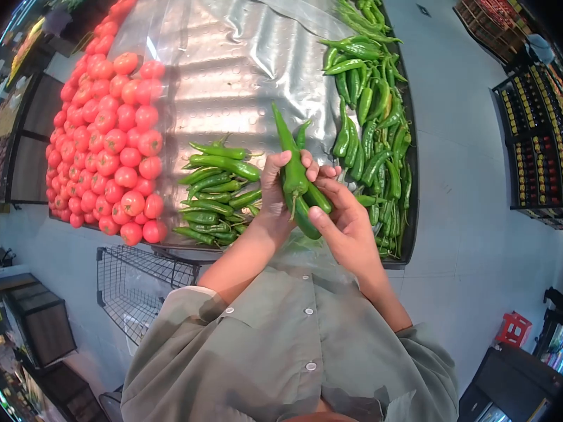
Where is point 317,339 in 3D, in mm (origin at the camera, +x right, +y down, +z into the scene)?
(45, 156, 231)

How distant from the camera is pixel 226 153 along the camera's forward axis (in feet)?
1.60

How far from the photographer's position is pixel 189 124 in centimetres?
49.4

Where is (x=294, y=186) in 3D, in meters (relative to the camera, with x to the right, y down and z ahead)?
(0.017, -0.031, 0.273)

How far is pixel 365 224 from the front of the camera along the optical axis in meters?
0.28

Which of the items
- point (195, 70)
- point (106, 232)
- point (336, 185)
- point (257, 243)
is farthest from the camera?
point (106, 232)

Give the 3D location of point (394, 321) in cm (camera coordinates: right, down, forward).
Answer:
(19.9, 18.9, 30.4)

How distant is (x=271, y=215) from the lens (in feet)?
1.09

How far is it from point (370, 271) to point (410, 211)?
15.95 inches

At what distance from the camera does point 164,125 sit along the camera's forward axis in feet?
1.59

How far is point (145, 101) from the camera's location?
393mm

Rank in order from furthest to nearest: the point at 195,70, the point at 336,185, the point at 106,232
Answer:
the point at 106,232 > the point at 195,70 > the point at 336,185

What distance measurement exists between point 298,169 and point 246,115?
28.2 centimetres

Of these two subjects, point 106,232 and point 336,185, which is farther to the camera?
point 106,232

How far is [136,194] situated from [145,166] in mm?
81

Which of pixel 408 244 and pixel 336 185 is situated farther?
pixel 408 244

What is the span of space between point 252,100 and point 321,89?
0.18 metres

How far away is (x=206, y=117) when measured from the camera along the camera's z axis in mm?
484

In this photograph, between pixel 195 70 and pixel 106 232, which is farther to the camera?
pixel 106 232

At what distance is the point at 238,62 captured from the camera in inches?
16.47

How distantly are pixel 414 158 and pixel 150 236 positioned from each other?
820 millimetres

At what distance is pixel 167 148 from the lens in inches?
20.79

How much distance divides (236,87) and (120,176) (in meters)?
0.37
